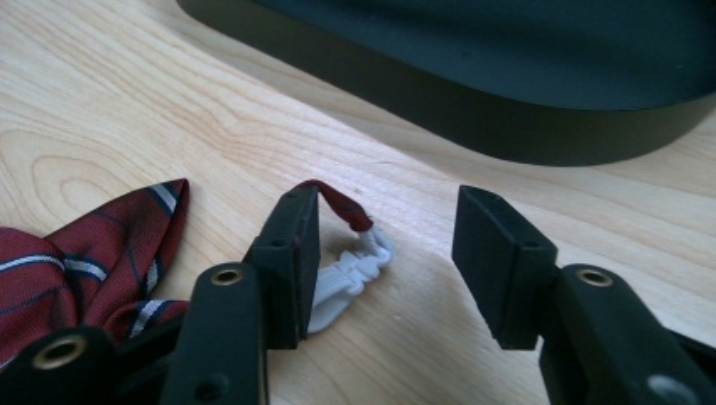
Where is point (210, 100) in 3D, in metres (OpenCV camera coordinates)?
(-0.066, -0.046, 0.164)

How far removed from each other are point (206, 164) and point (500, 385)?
5.09 inches

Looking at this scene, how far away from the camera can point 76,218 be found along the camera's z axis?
5.55 inches

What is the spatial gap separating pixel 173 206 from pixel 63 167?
62 mm

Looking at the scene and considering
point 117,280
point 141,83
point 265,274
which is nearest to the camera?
point 265,274

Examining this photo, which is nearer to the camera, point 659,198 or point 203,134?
point 659,198

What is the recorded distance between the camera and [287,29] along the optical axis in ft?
0.48

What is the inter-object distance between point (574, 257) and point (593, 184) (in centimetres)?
2.9

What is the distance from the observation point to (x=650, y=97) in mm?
140

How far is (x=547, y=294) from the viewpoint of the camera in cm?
6.8

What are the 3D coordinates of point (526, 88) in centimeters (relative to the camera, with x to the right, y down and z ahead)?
(6.8, -4.6, 14.7)

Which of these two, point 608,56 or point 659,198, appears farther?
point 608,56

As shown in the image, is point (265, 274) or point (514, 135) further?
point (514, 135)

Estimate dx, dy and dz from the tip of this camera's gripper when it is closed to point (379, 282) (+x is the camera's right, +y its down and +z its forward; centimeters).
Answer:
(-0.2, 2.0, 0.7)

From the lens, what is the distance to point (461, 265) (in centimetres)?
10.4

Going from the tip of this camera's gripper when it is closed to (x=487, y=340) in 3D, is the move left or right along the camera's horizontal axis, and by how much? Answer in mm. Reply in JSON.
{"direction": "right", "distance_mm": 30}

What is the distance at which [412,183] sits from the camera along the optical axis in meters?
0.14

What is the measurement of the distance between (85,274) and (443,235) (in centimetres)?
12.3

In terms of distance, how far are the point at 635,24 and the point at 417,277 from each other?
5.86 inches

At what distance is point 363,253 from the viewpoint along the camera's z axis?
0.398 feet

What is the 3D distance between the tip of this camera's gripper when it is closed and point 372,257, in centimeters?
1.4

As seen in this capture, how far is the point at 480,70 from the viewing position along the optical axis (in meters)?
0.15

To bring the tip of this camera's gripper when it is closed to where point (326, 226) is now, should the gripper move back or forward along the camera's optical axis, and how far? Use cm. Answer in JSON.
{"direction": "forward", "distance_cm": 1.8}

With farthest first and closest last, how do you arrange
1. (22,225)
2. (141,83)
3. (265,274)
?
(141,83), (22,225), (265,274)

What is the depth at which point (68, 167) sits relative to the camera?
0.503 ft

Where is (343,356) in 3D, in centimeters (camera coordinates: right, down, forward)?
(-0.4, 4.6, 11.0)

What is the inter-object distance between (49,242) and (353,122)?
0.12 m
